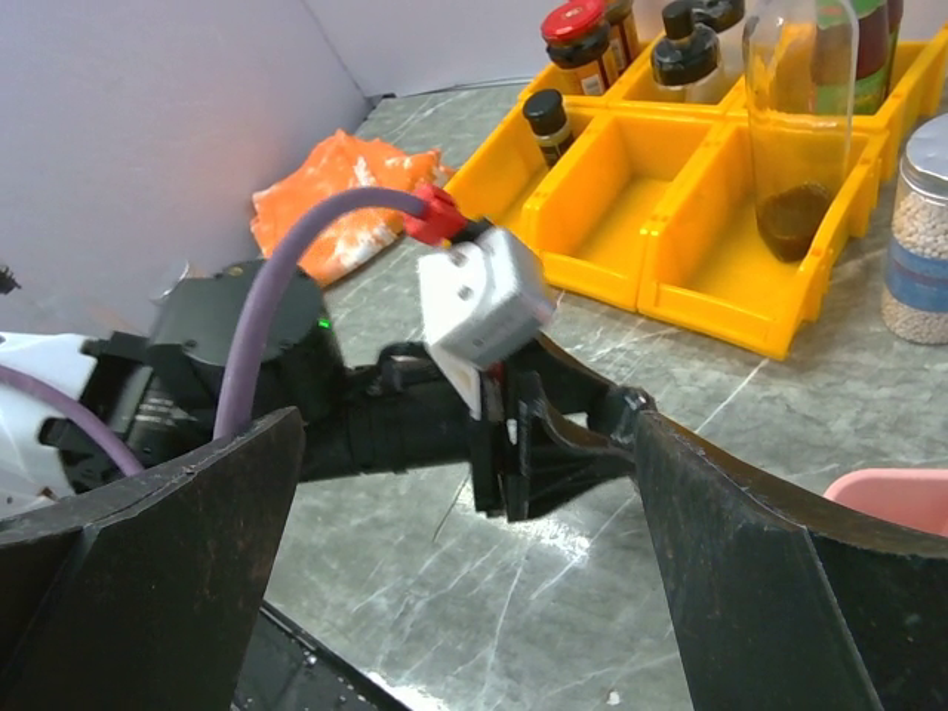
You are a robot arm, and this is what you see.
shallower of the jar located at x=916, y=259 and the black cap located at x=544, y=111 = The jar.
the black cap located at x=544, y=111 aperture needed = 3.7 centimetres.
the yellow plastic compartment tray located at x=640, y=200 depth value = 58.6 centimetres.
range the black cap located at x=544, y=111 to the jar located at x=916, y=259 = 34.2 centimetres.
